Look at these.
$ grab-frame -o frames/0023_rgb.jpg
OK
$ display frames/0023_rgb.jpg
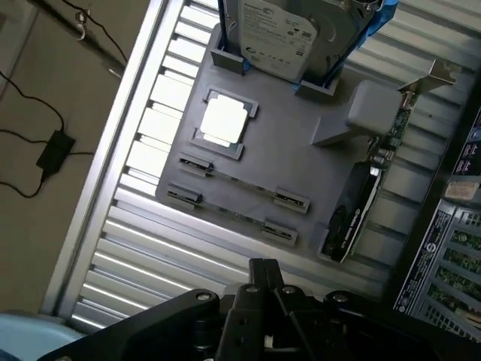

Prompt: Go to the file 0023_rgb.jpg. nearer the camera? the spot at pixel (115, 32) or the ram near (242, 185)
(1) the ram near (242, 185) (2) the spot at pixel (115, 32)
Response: 1

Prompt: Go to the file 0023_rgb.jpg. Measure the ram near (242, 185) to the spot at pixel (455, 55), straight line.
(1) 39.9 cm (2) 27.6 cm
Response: 2

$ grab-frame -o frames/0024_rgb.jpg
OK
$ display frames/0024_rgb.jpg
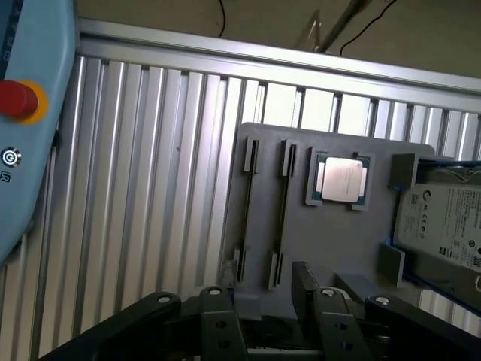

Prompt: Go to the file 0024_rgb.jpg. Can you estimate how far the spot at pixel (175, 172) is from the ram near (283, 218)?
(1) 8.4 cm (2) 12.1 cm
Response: 2

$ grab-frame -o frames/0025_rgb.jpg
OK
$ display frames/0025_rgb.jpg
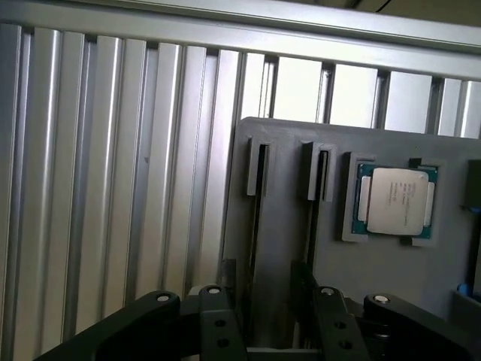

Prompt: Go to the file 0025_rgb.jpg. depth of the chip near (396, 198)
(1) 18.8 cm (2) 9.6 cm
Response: 1

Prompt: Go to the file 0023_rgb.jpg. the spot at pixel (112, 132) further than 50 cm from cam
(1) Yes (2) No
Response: 2

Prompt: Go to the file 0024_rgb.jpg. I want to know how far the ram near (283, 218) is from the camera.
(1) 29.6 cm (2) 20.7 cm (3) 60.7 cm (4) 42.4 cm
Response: 1

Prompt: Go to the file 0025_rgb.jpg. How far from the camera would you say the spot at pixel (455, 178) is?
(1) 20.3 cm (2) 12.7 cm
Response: 1

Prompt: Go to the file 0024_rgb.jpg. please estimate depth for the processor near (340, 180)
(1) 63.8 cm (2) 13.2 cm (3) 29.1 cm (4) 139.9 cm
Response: 3

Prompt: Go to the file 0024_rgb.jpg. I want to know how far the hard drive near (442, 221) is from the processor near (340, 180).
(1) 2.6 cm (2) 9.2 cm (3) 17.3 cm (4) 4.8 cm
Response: 2

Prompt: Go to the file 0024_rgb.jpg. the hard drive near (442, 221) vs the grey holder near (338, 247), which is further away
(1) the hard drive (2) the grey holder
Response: 2

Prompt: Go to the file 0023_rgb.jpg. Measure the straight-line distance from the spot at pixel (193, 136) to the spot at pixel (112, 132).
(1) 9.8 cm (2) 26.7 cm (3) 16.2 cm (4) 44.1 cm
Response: 1

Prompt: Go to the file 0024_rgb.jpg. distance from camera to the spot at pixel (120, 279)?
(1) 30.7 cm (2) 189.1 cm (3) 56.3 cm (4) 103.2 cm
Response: 1

